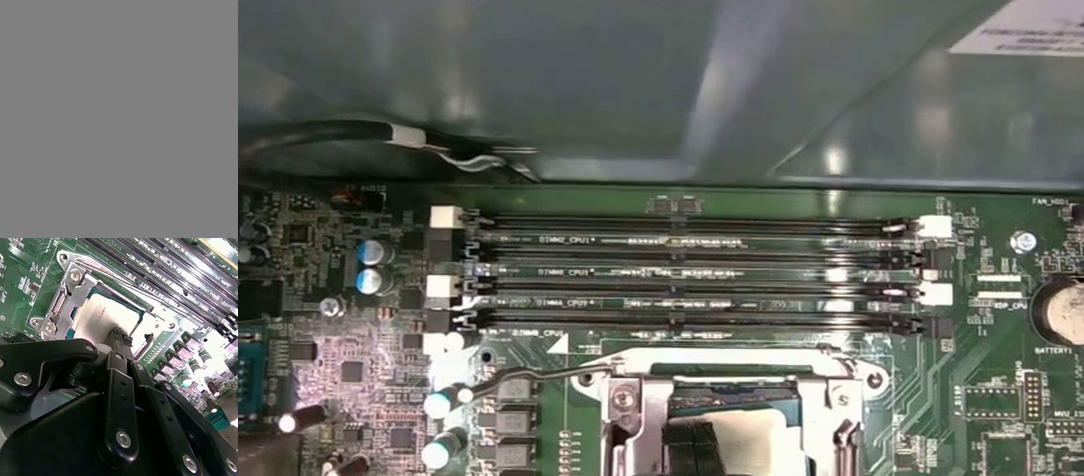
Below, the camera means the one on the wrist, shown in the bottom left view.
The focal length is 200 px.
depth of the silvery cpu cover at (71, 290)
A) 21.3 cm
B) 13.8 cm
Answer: B) 13.8 cm
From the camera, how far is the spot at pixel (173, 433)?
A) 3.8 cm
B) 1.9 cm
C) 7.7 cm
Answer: C) 7.7 cm
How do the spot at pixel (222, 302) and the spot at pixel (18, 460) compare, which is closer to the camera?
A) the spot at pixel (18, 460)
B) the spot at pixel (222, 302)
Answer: A) the spot at pixel (18, 460)
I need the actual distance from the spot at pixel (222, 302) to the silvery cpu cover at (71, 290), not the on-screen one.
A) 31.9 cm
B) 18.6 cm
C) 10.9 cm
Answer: C) 10.9 cm
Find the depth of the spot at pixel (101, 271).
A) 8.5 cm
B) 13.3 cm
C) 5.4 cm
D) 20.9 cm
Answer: B) 13.3 cm
